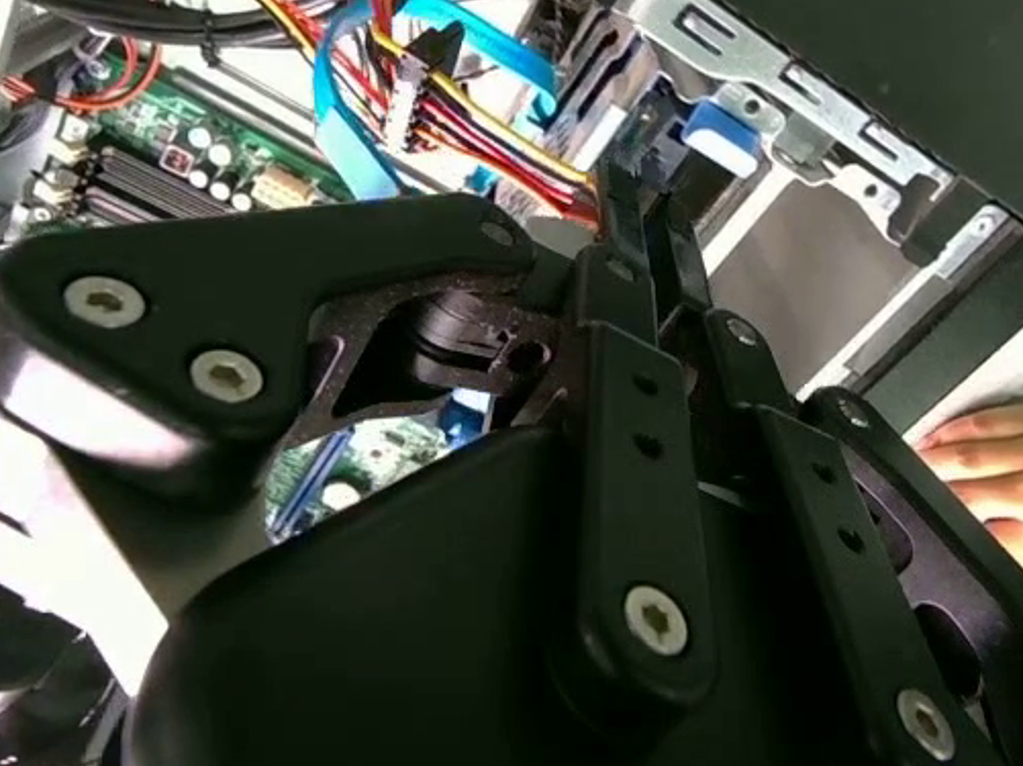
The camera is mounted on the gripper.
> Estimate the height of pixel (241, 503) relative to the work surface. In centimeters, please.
27.0 centimetres
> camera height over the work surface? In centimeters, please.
32.4 centimetres
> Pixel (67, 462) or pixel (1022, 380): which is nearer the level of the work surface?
pixel (1022, 380)
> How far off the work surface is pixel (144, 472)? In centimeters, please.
27.1 centimetres
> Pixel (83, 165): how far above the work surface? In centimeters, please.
2.1 centimetres
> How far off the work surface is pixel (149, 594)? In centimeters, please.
28.0 centimetres
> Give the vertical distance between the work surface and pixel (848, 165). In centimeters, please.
15.7 centimetres
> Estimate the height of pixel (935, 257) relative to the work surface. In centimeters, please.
17.0 centimetres
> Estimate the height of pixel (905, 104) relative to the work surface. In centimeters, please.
17.3 centimetres
